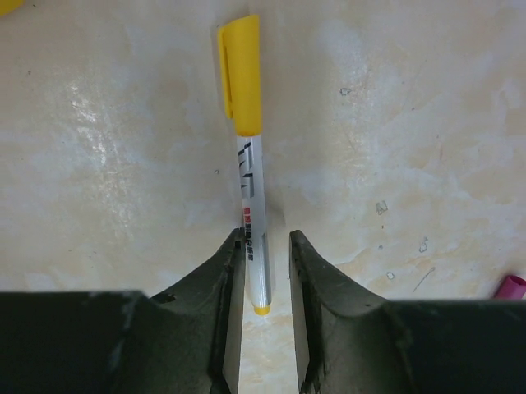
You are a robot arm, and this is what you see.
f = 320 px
With x set to the purple cap at pixel (x=512, y=289)'s center column, would img[:, :x] contain the yellow cap at pixel (x=238, y=37)'s center?
=> yes
With y growing downward, would a filter keeping objects whose y is smaller than the y of the purple cap at pixel (x=512, y=289) keep the yellow cap at pixel (x=238, y=37)?
=> yes
After the purple cap at pixel (x=512, y=289) and the yellow cap at pixel (x=238, y=37) trade places, the purple cap at pixel (x=512, y=289) ends up on which side of where it started in the image, right or left?
=> left
If an ultrasonic sensor beside the lens pinged both, which echo would return first: the purple cap at pixel (x=512, y=289) or the yellow cap at pixel (x=238, y=37)?
=> the yellow cap
If you set aside whichever of the yellow cap at pixel (x=238, y=37) and the purple cap at pixel (x=512, y=289) is farther from the camera, is the yellow cap at pixel (x=238, y=37) what remains?
=> yes
